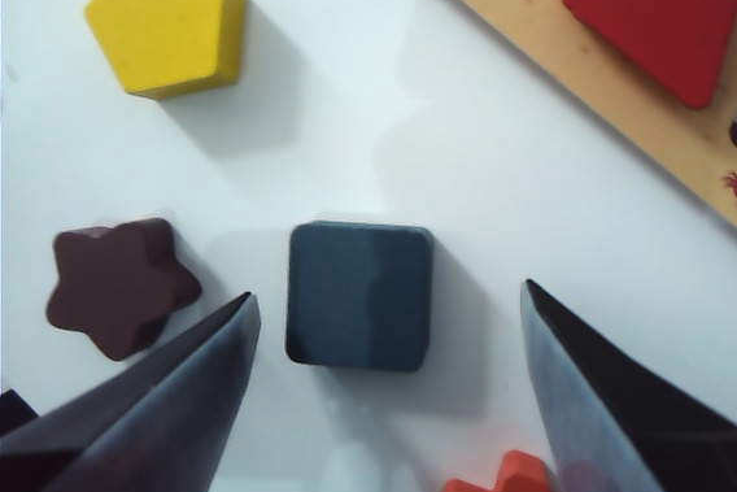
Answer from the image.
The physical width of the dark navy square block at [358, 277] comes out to 3.1 centimetres.
